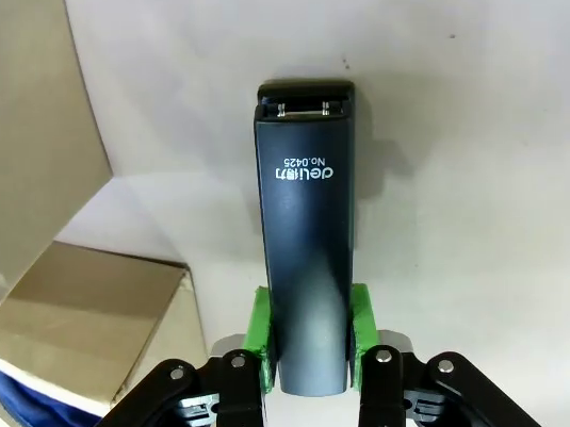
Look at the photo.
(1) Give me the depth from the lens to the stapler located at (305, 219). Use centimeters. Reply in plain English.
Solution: Seen from the camera, the stapler located at (305, 219) lies at a depth of 11 centimeters.
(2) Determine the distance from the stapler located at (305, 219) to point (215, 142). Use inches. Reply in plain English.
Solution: From the stapler located at (305, 219) to point (215, 142) it is 2 inches.
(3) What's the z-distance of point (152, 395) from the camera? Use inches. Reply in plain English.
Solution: Point (152, 395) appears at a camera distance of 4 inches.
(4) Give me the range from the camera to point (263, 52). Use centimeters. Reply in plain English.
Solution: Point (263, 52) appears at a camera distance of 13 centimeters.
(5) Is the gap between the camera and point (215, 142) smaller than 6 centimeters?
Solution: no
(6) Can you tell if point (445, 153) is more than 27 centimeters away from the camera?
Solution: no
